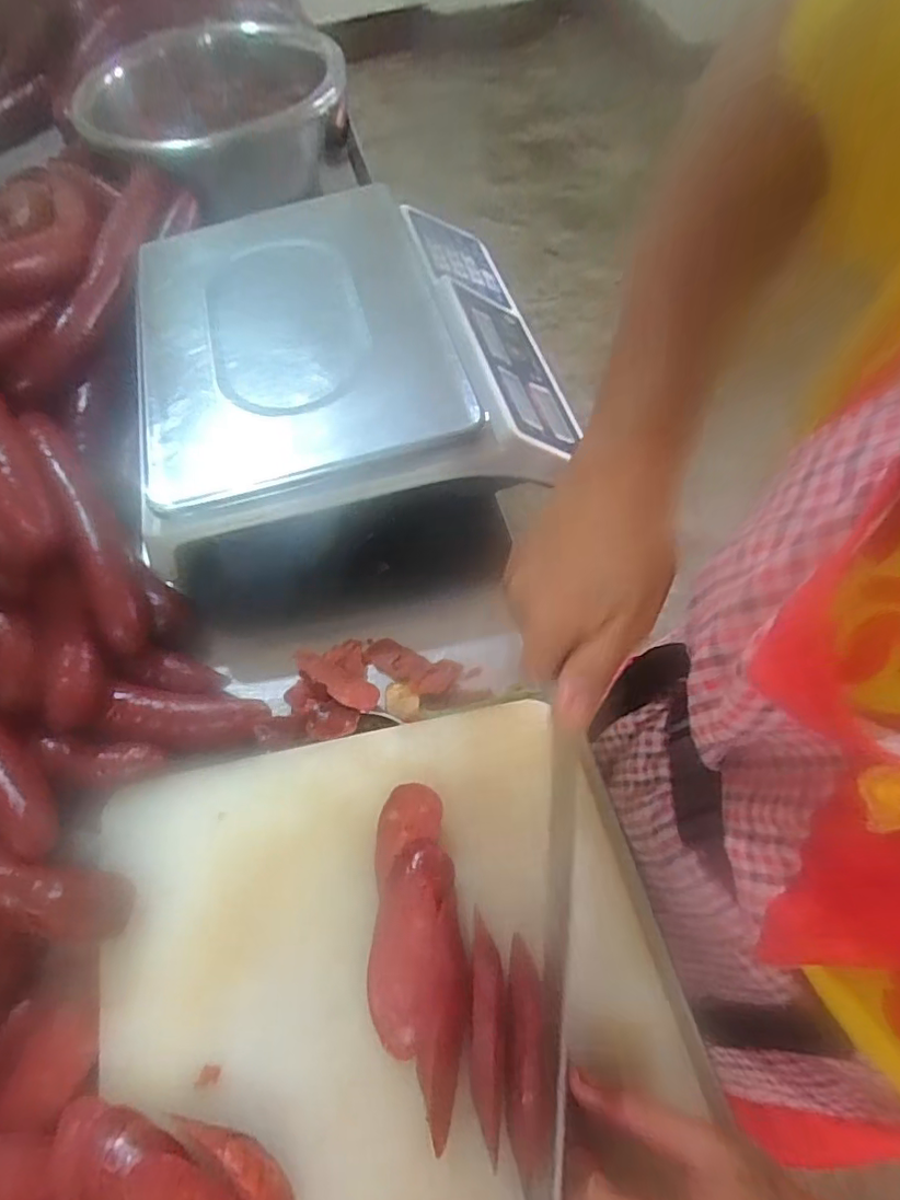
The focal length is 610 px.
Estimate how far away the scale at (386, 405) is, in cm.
51.8
